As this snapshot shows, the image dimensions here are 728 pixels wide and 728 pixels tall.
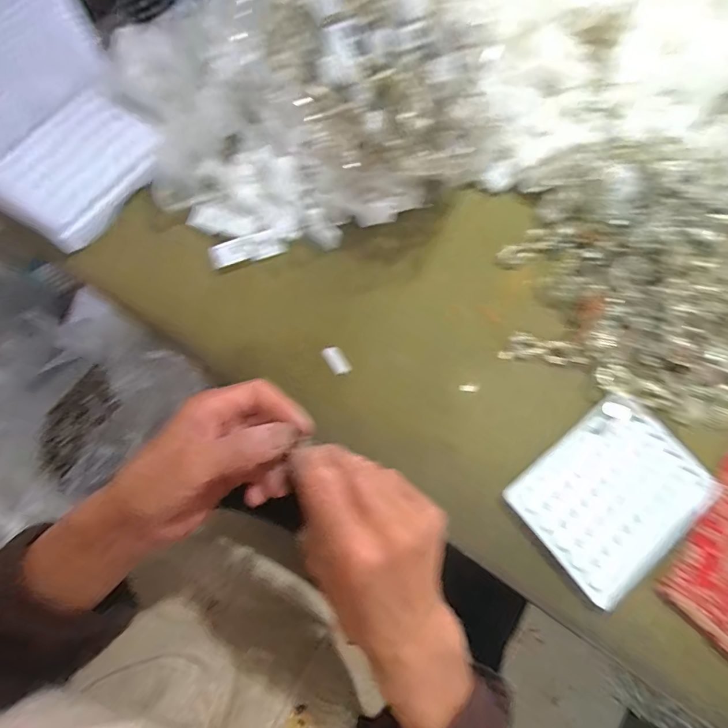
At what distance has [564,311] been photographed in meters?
0.362

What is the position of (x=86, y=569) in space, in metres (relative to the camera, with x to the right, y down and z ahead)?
(-0.171, 0.127, 0.272)

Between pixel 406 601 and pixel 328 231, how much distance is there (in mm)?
283

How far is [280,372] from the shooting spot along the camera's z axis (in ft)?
1.121

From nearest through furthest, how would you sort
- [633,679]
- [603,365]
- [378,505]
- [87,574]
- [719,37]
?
[378,505]
[87,574]
[603,365]
[719,37]
[633,679]

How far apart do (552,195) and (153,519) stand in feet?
1.342

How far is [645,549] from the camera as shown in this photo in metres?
0.308

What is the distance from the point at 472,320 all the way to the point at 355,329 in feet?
0.322

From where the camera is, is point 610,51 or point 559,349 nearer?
point 559,349

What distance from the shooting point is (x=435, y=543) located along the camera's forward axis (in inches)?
10.02

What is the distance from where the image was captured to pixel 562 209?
0.397 m

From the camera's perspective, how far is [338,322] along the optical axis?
0.366 meters

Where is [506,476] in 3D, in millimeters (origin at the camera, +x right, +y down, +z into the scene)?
(104, 82, 320)

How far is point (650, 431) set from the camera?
0.336 meters

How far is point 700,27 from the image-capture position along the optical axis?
1.259ft

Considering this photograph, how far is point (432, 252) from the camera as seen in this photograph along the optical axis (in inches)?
15.07

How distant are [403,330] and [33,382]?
2.485ft

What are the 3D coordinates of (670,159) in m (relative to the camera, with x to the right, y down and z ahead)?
(0.264, -0.176, 0.378)

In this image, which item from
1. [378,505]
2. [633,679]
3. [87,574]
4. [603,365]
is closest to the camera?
[378,505]

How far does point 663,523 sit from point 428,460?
171 mm

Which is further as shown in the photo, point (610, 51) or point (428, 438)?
point (610, 51)

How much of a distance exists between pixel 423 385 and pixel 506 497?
101 mm
